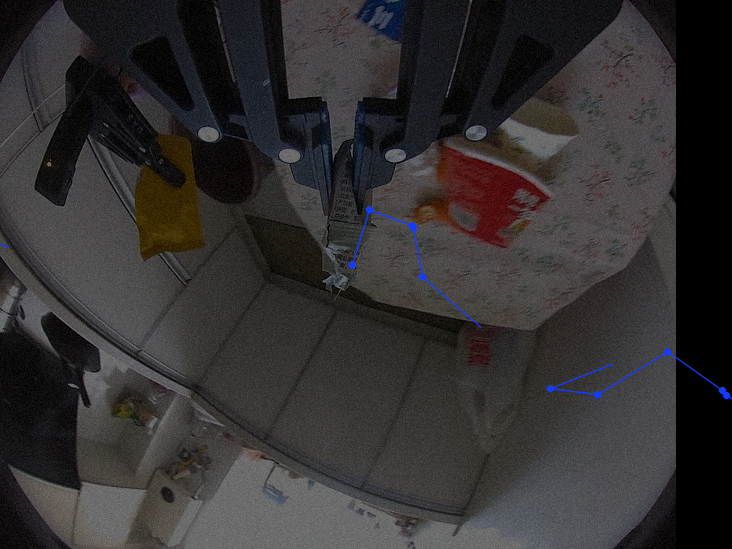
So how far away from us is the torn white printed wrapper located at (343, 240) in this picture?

The camera depth at the torn white printed wrapper located at (343, 240) is 10.2 centimeters.

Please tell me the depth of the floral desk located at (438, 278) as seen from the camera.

The camera's distance to the floral desk located at (438, 278) comes out to 45.6 centimeters.

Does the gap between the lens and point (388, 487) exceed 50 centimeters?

yes

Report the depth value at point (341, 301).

As far as I can tell, point (341, 301) is 118.7 centimeters from the camera.

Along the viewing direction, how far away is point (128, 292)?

Seen from the camera, point (128, 292) lies at a depth of 59.8 centimeters.

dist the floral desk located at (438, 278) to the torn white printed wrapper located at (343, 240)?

The distance separating the floral desk located at (438, 278) and the torn white printed wrapper located at (343, 240) is roughly 39.7 centimeters.

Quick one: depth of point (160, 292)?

The estimated depth of point (160, 292) from the camera is 72.1 centimeters.

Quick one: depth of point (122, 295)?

The picture puts point (122, 295) at a depth of 57.6 centimeters.

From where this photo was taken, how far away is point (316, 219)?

The picture puts point (316, 219) at a depth of 48.4 centimeters.

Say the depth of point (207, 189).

Measured from the camera, point (207, 189) is 52.1 centimeters away.

